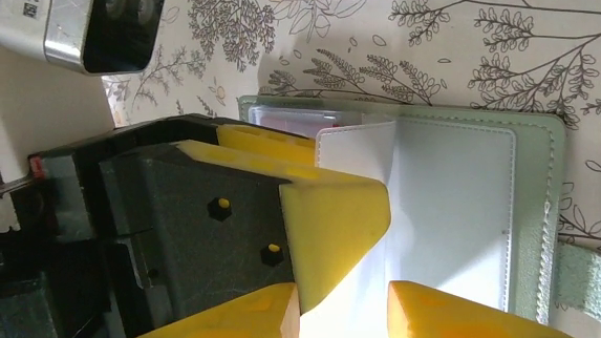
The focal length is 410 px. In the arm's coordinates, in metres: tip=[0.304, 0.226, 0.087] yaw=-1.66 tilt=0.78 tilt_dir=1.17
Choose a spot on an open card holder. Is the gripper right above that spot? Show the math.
Open card holder: at (462, 198)
Going straight down, the gripper lands at: (484, 209)
Gap right in the picture ~ -0.008 m
Gap up in the picture ~ 0.002 m
Picture right, in the arm's axes = (cos(yaw), sin(yaw)) = (cos(-1.66), sin(-1.66)) = (-0.089, -0.996)
Picture up, in the arm's axes = (-sin(yaw), cos(yaw)) = (0.996, -0.089)
Move = gap right * picture right + gap up * picture up = -0.008 * (-0.089, -0.996) + 0.002 * (0.996, -0.089) = (0.003, 0.008) m
Target = tip + move = (0.304, 0.226) + (0.003, 0.008) = (0.307, 0.234) m
Distance to move = sqrt(0.003**2 + 0.008**2) = 0.009 m
Lined up (within 0.02 m)? 0.009 < 0.02, so yes
